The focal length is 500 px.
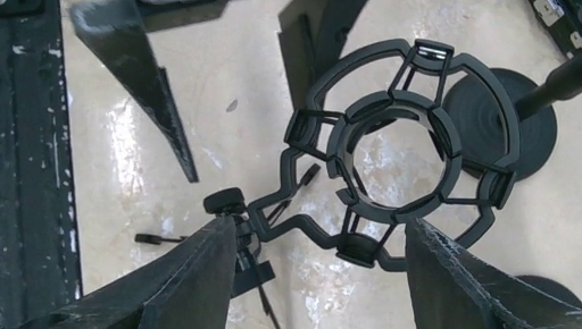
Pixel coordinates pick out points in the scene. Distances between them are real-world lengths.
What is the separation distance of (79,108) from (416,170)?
0.997ft

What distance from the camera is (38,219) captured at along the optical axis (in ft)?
1.372

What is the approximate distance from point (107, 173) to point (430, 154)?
285 millimetres

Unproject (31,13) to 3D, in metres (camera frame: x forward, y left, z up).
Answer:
(0.453, 0.230, 0.135)

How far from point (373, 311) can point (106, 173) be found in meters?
0.257

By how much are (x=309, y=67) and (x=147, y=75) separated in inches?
2.90

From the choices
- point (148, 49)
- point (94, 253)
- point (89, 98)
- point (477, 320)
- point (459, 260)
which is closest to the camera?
point (477, 320)

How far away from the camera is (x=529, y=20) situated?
1.574 feet

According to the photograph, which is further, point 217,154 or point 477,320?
point 217,154

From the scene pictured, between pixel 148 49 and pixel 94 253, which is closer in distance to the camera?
pixel 148 49

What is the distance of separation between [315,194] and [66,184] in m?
0.210

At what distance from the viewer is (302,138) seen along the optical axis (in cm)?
24.5

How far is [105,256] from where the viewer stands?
41.7cm

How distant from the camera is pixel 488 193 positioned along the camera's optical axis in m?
0.196

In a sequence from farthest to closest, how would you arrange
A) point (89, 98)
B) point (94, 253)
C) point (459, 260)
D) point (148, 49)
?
1. point (89, 98)
2. point (94, 253)
3. point (148, 49)
4. point (459, 260)

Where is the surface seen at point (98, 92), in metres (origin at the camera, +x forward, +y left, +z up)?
(0.447, 0.169, 0.064)

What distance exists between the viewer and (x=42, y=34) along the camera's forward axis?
0.454 meters

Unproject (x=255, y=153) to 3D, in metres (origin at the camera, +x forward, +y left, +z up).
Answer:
(0.440, 0.031, 0.009)

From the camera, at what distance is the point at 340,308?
0.414 meters

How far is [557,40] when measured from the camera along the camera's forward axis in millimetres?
463

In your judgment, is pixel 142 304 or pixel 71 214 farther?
pixel 71 214

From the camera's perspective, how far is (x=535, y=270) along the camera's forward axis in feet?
1.397

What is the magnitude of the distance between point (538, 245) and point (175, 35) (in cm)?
38.2
